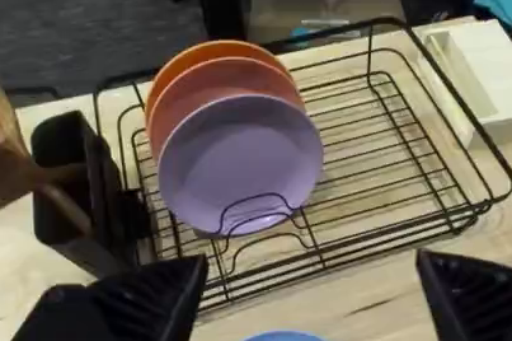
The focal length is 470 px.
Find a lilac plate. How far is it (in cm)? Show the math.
Position in the image: (242, 153)
Edge pixels: (159, 164), (322, 164)
Span in pixels = 322 - 159 = 163 px
Real span ≈ 17.4 cm
Depth = focal length × real span / span in pixels = 470 × 17.4 / 163 = 50.2 cm
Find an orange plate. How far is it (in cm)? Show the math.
Position in the image: (228, 76)
Edge pixels: (151, 122), (285, 75)
Span in pixels = √((285 - 151)² + (122 - 75)²) = 142 px
Real span ≈ 14.8 cm
Depth = focal length × real span / span in pixels = 470 × 14.8 / 142 = 49.0 cm
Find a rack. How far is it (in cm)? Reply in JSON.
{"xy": [394, 200], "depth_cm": 57.5}
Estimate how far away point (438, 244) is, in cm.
54.3
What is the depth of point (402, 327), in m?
0.49
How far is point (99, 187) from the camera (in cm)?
45.1
